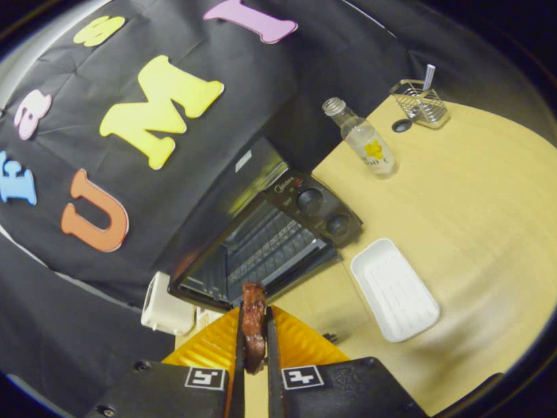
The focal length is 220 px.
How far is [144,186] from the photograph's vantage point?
0.611 metres

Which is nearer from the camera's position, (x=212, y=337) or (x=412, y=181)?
(x=212, y=337)

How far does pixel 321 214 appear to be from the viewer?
340mm

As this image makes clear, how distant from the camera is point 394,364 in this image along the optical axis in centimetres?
18.9

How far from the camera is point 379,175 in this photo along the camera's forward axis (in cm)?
41.7

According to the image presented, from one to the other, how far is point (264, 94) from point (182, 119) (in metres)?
0.258

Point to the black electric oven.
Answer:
(263, 244)

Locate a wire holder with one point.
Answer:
[421,101]

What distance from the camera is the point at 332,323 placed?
0.309 meters

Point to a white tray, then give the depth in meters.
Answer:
(393, 289), 0.271 meters

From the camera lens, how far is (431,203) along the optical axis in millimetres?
306

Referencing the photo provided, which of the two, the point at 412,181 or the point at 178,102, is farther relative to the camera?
the point at 178,102

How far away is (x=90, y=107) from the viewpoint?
422 millimetres

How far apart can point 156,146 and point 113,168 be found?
7.06 inches

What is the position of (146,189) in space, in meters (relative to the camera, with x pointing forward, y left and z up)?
(0.619, 0.432, 0.083)

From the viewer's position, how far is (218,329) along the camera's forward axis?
0.095 m

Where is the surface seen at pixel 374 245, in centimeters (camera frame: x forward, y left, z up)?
(31.4, -15.3, -6.2)

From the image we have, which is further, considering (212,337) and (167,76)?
(167,76)

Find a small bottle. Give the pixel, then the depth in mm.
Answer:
(364, 140), 359 mm

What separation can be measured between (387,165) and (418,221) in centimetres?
14.6

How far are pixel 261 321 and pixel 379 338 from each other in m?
0.251
